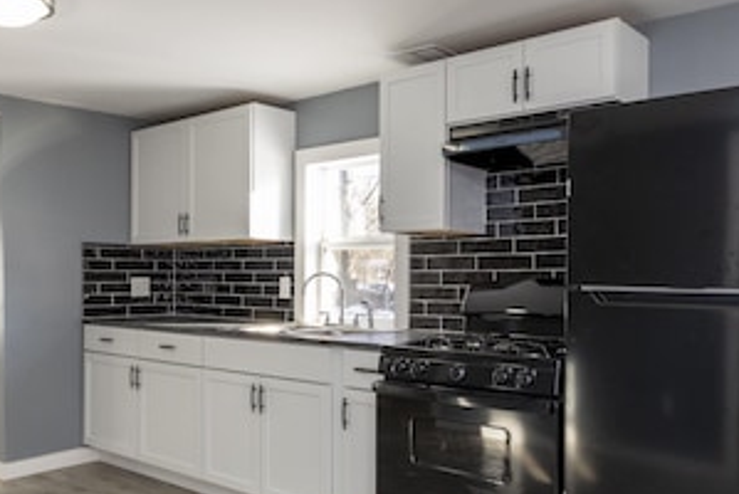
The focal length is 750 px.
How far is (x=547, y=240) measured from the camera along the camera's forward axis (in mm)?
3282

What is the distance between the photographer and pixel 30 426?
4442 millimetres

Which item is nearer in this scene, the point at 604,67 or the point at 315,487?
the point at 604,67

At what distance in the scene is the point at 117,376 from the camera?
4.49 m

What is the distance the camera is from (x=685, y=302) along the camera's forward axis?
2.11 metres

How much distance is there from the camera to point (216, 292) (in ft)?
16.5

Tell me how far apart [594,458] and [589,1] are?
168 centimetres

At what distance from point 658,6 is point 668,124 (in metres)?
0.90

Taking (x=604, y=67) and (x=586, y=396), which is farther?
(x=604, y=67)

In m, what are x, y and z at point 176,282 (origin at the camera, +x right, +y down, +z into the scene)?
(-1.34, 0.26, 5.31)

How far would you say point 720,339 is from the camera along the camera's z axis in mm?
2035

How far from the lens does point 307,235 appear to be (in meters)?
4.35

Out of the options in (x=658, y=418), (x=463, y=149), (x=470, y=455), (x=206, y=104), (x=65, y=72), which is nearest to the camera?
(x=658, y=418)

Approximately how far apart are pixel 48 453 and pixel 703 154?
4036 millimetres

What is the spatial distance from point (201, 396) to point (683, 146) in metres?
2.73

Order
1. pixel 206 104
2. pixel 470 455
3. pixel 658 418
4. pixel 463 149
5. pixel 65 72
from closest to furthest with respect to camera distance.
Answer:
pixel 658 418
pixel 470 455
pixel 463 149
pixel 65 72
pixel 206 104

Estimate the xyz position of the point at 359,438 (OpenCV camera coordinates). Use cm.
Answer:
(-4, 83, 318)

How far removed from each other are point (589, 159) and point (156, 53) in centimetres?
218

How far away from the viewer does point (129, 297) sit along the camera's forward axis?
5.06m

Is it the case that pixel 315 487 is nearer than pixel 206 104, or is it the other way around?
pixel 315 487

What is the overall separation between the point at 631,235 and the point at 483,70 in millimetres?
1199

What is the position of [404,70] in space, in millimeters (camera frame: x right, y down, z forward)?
(165, -805, 3525)

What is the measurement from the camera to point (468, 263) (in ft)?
11.7
